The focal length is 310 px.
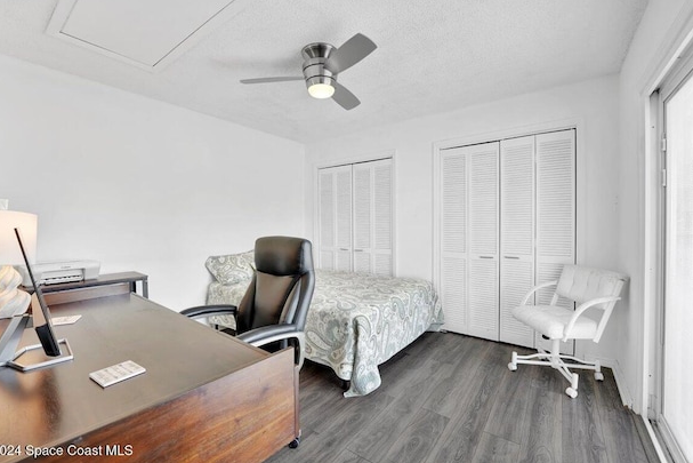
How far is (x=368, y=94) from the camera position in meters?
2.97

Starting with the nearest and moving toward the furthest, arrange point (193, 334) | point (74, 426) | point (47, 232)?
1. point (74, 426)
2. point (193, 334)
3. point (47, 232)

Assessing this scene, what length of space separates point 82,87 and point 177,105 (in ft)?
2.58

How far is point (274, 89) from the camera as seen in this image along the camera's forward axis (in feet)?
9.35

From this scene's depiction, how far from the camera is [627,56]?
226 cm

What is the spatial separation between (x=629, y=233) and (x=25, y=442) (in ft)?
10.3

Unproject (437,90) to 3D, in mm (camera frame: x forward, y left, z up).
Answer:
(2913, -864, 1335)

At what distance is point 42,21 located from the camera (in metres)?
1.86

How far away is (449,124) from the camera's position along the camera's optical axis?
344 cm

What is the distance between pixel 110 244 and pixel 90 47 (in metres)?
1.60

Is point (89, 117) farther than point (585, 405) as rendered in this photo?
Yes

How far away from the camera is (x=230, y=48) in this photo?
84.3 inches

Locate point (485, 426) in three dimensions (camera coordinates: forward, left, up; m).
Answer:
(1.91, -0.85, -1.19)

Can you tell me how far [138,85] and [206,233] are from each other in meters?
1.59

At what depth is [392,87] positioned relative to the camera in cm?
283

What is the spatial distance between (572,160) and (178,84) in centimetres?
360

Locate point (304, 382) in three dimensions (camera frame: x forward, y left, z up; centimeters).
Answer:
(245, 34, -119)

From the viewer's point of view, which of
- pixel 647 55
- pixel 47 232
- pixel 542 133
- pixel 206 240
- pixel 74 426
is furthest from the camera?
pixel 206 240

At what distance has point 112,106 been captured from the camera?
2.79 meters

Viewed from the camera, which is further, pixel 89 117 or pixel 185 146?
pixel 185 146

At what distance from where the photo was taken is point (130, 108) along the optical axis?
2.90 metres

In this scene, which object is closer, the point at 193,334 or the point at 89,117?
the point at 193,334

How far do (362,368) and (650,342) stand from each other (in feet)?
5.87
